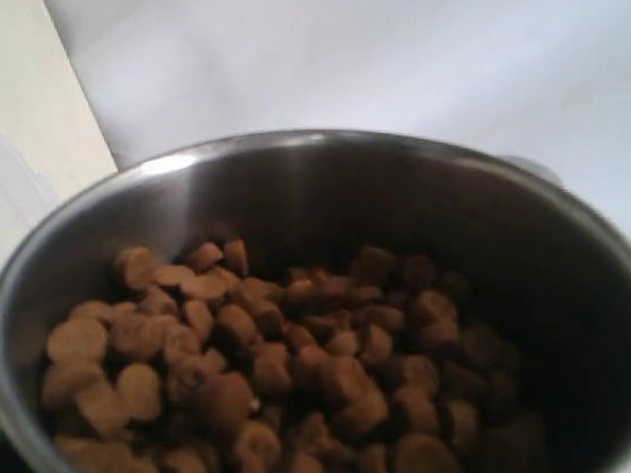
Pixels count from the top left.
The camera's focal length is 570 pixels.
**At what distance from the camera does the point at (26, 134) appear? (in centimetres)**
Depth: 40.6 cm.

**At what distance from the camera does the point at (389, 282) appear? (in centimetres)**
Depth: 12.2 cm.

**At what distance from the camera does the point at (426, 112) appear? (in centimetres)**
Depth: 34.3 cm.

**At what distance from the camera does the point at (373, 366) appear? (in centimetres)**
Depth: 9.3 cm.

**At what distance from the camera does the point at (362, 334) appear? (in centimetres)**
Depth: 10.4 cm.

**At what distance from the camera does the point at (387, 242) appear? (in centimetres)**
Depth: 12.4 cm.

